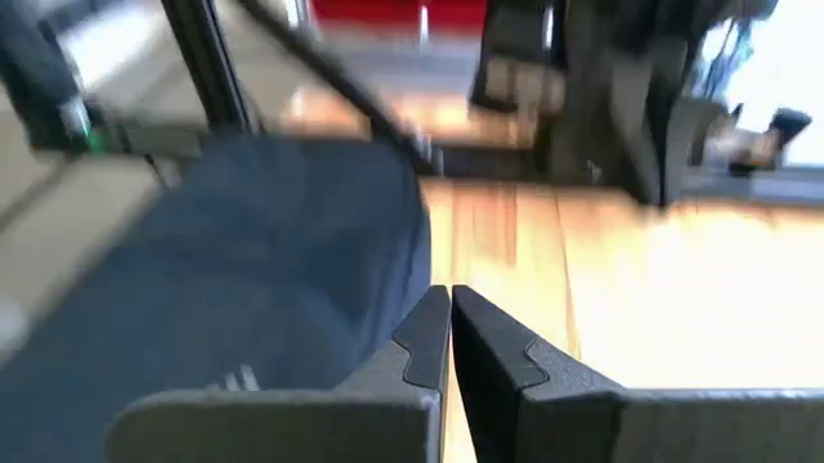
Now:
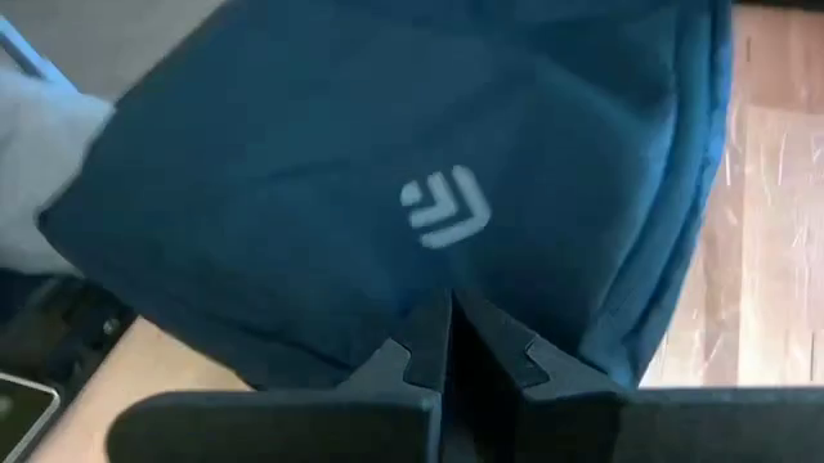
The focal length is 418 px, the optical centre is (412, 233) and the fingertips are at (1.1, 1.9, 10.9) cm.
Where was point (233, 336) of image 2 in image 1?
out of view
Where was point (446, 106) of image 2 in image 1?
[234, 324]
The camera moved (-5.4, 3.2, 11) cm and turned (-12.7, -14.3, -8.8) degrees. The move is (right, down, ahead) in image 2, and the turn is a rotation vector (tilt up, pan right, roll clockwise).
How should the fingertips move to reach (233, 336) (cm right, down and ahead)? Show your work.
Same point in image 1: out of view, so can't triangulate
Depth by eye ≈ 13.1 cm
Right of the camera = (x − centre x) × depth ÷ focal length = (233 − 412) × 13.1 ÷ 418 = -5.6 cm
Down from the camera = (y − centre y) × depth ÷ focal length = (336 − 233) × 13.1 ÷ 418 = 3.2 cm
From the fingertips = (right, down, depth) − fingertips = (-5.6, 3.2, 13.1) − (1.1, 1.9, 10.9) = (-6.7, 1.3, 2.2) cm
Between the fingers? no
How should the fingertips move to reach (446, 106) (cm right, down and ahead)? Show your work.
Same point in image 1: (234, 324)
Lens distortion: small
With the camera's turn undone = (234, 324) rotated by (12.7, 14.3, 8.8) degrees = (346, 209)
Disparity in y = 209 − 106 = 103 px
Pixels from centre = 209 − 233 = -24 px
Depth = (focal length × move down − pixels from centre × move ahead) ÷ disparity = (418 × 3.2 − (-24) × 11) ÷ 103 = (1337.6 − (-264)) ÷ 103 = 1601.6 ÷ 103 = 15.5 cm
Right of the camera = (x − centre x) × depth ÷ focal length = (446 − 412) × 15.5 ÷ 418 = 1.3 cm
Down from the camera = (y − centre y) × depth ÷ focal length = (106 − 233) × 15.5 ÷ 418 = -4.7 cm
From the fingertips = (right, down, depth) − fingertips = (1.3, -4.7, 15.5) − (1.1, 1.9, 10.9) = (0.2, -6.6, 4.6) cm
Between the fingers? no
